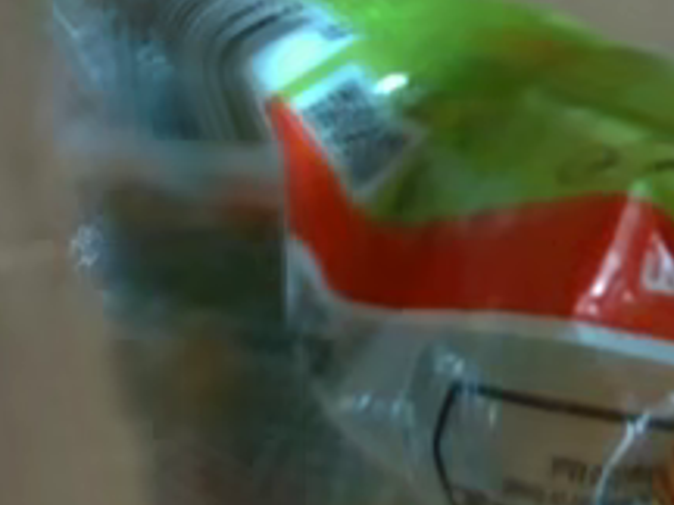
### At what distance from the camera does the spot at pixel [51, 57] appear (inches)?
Approximately 10.8 in.

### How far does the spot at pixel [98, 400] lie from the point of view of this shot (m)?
Somewhere near 0.309 m.

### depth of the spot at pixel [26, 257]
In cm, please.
Around 29.6 cm.

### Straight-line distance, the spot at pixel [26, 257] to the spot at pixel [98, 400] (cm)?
It's about 4.6 cm.

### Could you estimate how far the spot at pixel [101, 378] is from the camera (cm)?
Approximately 30.6 cm.

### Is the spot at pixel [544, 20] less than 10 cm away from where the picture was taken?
No.

